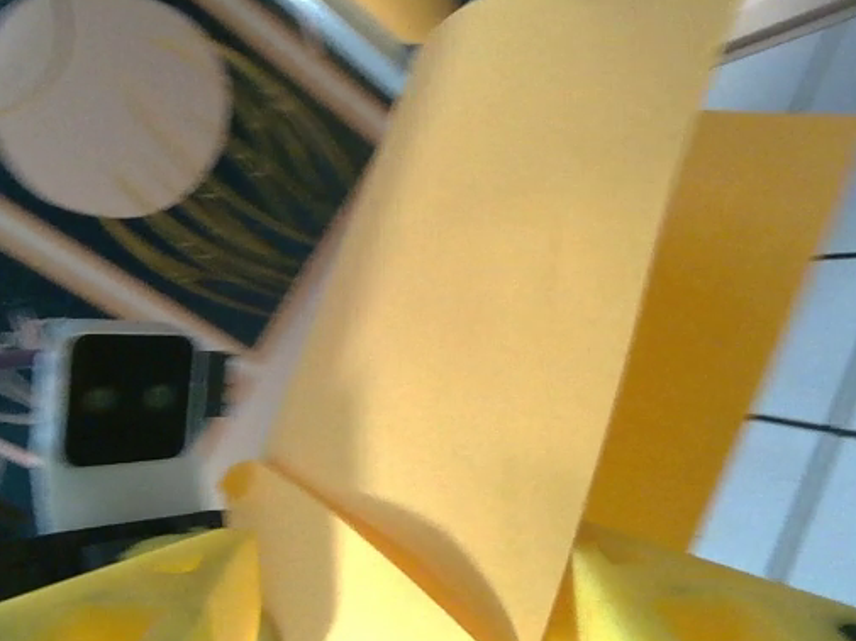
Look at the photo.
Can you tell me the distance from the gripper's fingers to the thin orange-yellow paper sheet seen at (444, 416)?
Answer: 0.022 metres
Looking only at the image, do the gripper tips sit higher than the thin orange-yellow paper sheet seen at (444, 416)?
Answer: no
